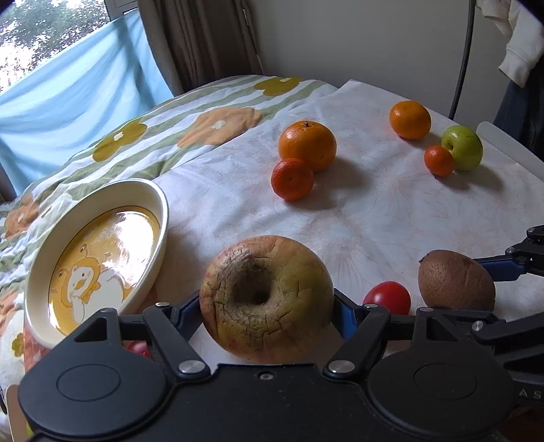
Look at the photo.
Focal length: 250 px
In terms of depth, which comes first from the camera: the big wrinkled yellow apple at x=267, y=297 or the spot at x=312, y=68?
The big wrinkled yellow apple at x=267, y=297.

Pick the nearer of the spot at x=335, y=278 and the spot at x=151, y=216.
The spot at x=335, y=278.

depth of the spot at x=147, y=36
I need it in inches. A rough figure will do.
36 inches.

